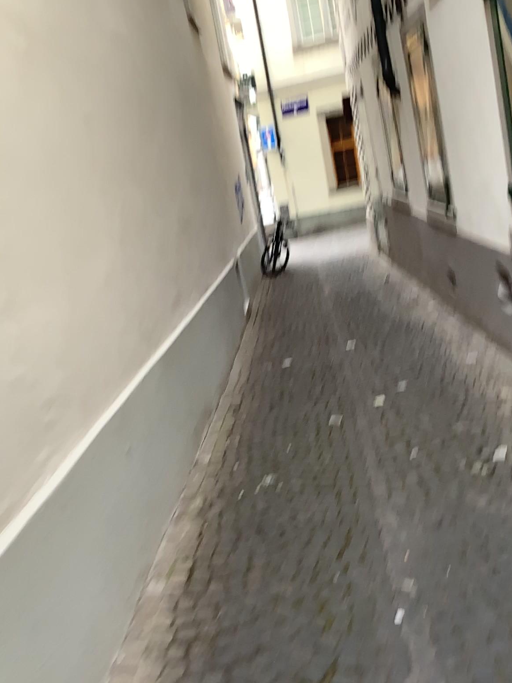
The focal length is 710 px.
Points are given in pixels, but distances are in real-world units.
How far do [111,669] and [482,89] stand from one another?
3877mm

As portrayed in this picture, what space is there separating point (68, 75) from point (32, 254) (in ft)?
3.53

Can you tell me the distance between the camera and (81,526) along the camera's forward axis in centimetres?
235

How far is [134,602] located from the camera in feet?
8.86

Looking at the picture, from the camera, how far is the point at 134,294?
3.62 m

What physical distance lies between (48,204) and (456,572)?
2025 millimetres

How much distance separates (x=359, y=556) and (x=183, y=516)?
0.96 metres

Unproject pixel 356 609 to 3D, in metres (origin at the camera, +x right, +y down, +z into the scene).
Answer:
(0.36, 0.95, 2.50)

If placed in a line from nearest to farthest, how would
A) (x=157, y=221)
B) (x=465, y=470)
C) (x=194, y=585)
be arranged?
(x=194, y=585) < (x=465, y=470) < (x=157, y=221)

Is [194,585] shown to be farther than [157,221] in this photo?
No

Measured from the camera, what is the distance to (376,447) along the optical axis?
3.92 m

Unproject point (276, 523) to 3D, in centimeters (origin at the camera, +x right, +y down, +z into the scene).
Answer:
(10, 83, 322)

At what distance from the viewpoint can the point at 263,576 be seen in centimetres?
280

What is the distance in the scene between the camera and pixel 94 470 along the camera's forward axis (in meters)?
2.58

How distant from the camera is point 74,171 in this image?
117 inches

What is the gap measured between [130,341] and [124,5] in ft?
7.96

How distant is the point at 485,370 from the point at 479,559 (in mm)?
2332

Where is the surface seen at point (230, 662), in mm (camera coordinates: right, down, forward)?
(-83, 1052, 2306)

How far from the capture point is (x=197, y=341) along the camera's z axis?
468 centimetres

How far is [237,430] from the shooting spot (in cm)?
456

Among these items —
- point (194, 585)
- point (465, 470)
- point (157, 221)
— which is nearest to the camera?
point (194, 585)

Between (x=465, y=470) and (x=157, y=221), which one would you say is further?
(x=157, y=221)
